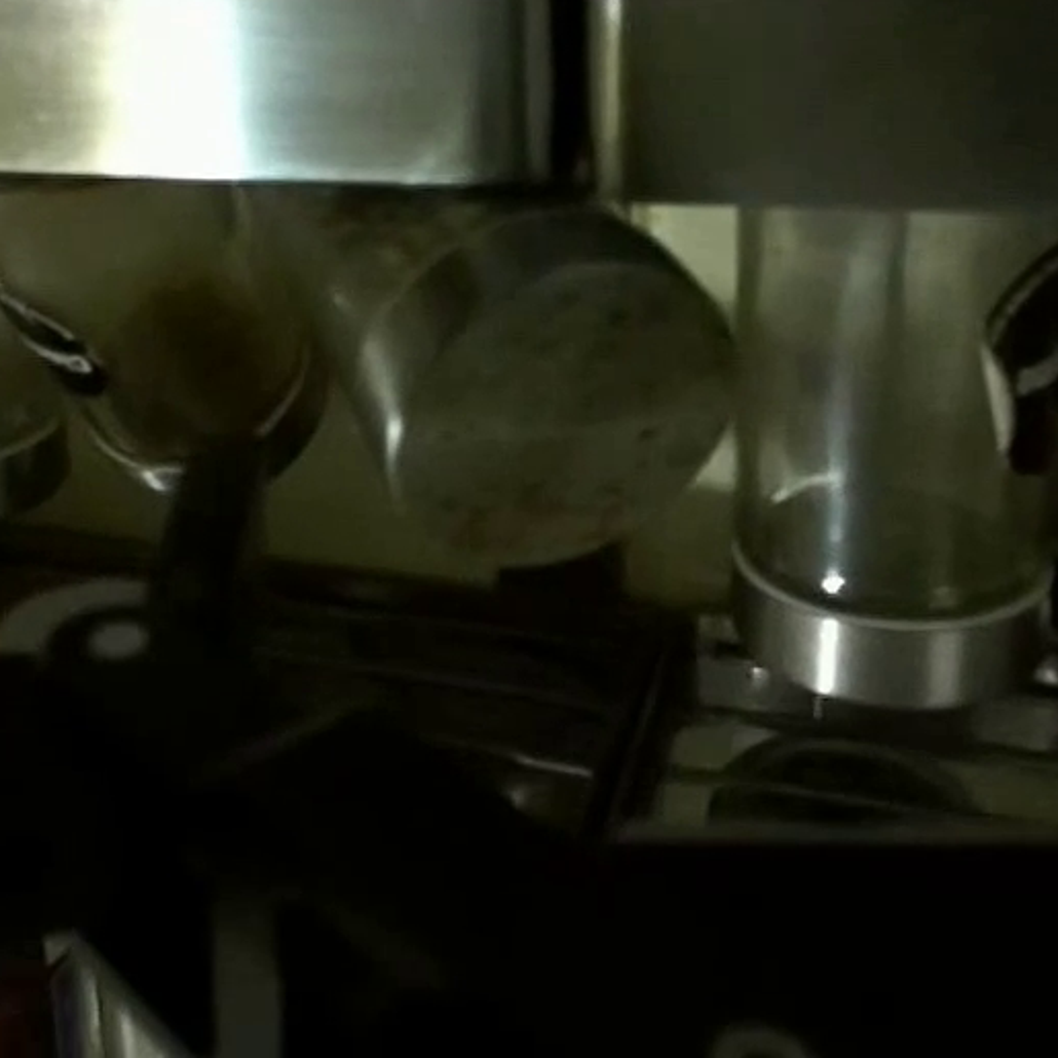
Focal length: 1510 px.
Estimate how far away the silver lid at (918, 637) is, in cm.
19.9
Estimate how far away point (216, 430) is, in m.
0.25
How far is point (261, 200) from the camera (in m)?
0.21
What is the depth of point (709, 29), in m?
0.17
